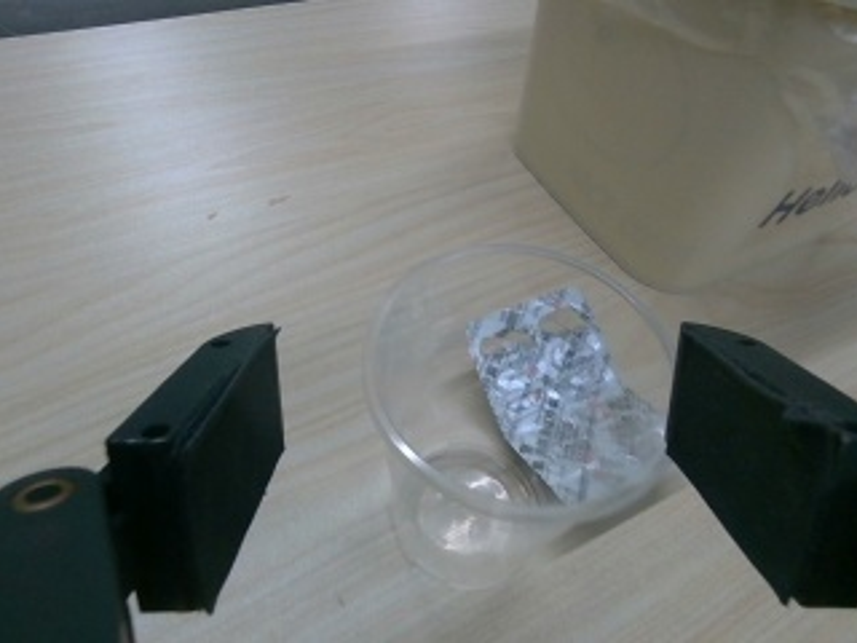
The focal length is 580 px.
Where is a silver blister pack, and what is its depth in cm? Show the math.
Pixel: (577, 421)
Endpoints: (507, 309), (619, 486)
Apparent size = sqrt((619 - 507)^2 + (486 - 309)^2) = 209 px
Physical size ≈ 8.6 cm
Distance = focal length * physical size / apparent size = 580 * 8.6 / 209 = 23.9 cm
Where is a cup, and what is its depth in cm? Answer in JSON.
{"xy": [478, 515], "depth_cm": 20.1}
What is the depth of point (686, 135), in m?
0.222
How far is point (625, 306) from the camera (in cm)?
26.8
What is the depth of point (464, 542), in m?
0.195
